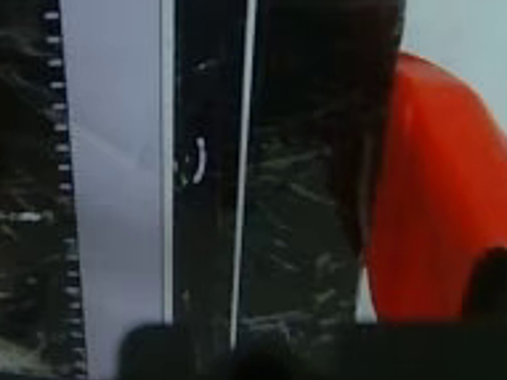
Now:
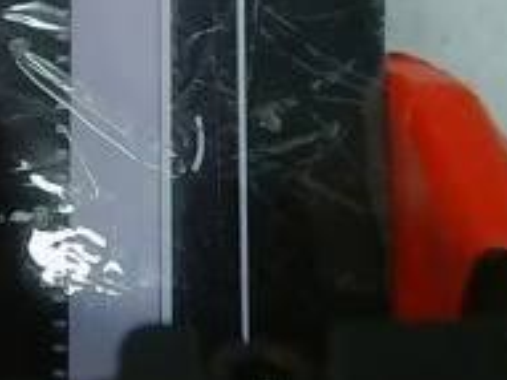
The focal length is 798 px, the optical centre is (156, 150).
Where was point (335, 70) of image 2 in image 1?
moved
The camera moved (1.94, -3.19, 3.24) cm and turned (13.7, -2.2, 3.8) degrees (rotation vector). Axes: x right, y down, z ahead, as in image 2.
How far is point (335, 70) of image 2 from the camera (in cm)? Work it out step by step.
Same point in image 1: it moved, so can't triangulate
Depth by eye ≈ 11.2 cm
